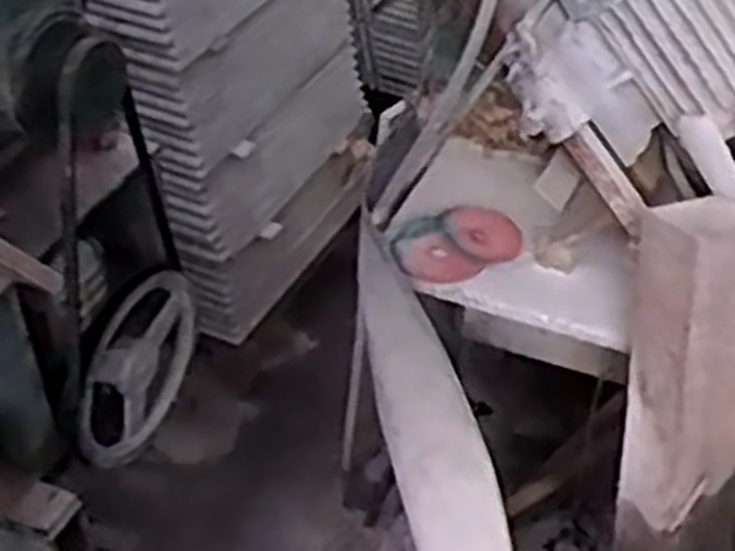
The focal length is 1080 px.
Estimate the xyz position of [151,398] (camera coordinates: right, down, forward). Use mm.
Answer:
(-207, 119, 1079)

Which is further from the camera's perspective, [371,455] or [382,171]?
[371,455]

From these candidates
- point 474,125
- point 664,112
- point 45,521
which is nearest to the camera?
point 664,112

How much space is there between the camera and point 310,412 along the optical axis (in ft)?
5.438

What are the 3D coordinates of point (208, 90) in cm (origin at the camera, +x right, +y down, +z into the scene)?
(-19.0, -22.3, 131.9)

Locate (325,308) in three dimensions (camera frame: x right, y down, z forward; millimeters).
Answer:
(-66, 52, 1738)

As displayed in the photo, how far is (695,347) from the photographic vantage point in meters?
0.836

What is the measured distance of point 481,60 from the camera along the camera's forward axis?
0.909m

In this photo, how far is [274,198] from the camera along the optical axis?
4.897ft

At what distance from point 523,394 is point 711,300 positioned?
0.811 meters

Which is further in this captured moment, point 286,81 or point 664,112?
point 286,81

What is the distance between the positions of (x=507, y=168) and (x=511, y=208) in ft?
0.139

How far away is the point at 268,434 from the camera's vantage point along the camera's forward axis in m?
1.639

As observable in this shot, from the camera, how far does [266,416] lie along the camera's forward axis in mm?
1659

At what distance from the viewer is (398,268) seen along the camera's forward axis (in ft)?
3.312

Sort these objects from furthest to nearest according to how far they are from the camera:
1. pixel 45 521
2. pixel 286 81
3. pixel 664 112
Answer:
pixel 286 81 > pixel 45 521 > pixel 664 112

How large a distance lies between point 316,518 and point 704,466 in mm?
764

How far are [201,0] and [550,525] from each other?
867 mm

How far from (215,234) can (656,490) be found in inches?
27.97

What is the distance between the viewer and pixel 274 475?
159.6 cm

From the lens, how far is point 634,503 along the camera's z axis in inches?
36.44

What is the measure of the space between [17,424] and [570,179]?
0.551 m

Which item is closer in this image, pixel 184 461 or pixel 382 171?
pixel 382 171
